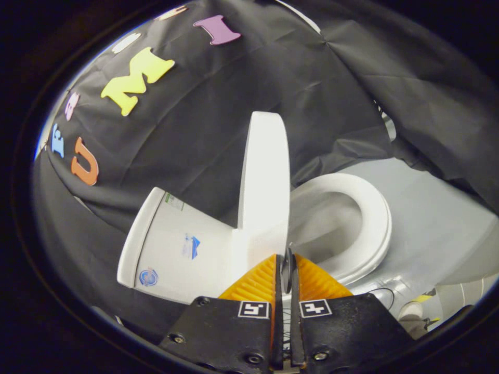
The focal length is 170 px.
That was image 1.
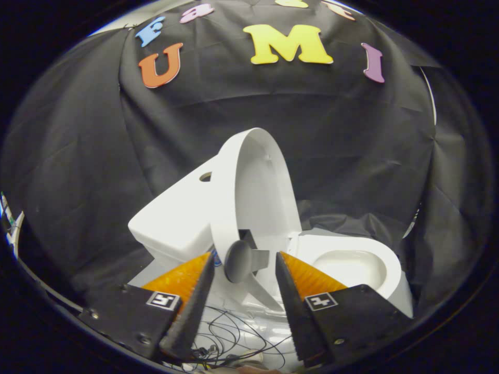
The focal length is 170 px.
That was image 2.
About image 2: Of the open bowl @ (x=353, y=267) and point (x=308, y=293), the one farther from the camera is the open bowl @ (x=353, y=267).
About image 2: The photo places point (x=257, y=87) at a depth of 701mm.
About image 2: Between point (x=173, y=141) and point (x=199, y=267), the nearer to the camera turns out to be point (x=199, y=267).
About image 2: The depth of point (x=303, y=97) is 700mm.
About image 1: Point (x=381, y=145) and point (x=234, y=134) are 937mm apart.
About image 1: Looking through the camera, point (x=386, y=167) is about 740mm away.
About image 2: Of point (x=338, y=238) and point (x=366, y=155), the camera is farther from point (x=366, y=155).
